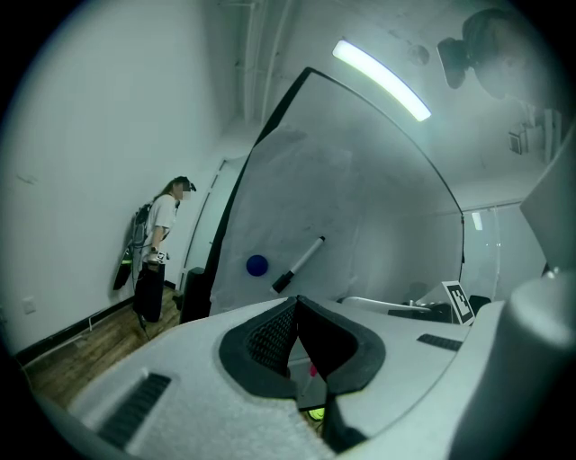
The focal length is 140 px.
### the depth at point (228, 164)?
2.115 metres

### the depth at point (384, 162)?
0.284 metres

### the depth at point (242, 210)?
0.184 metres

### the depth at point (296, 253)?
0.201 metres

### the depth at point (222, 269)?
0.168 metres

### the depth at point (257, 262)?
0.182 metres

